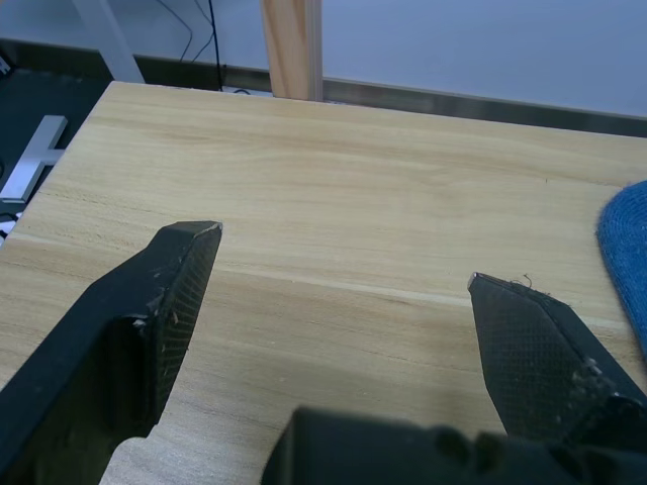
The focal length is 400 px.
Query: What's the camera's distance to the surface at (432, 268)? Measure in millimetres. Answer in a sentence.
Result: Measured from the camera, the surface at (432, 268) is 153 mm away.
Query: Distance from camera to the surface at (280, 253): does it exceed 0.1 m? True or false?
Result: True
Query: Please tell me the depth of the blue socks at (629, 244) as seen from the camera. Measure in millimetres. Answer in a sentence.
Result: From where the picture was taken, the blue socks at (629, 244) is about 148 mm away.
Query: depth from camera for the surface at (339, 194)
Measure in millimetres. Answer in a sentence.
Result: From where the picture was taken, the surface at (339, 194) is about 177 mm away.
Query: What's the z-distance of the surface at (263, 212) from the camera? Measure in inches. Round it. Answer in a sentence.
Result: From the lens, the surface at (263, 212) is about 7 in away.
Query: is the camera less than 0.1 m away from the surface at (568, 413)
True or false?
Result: True
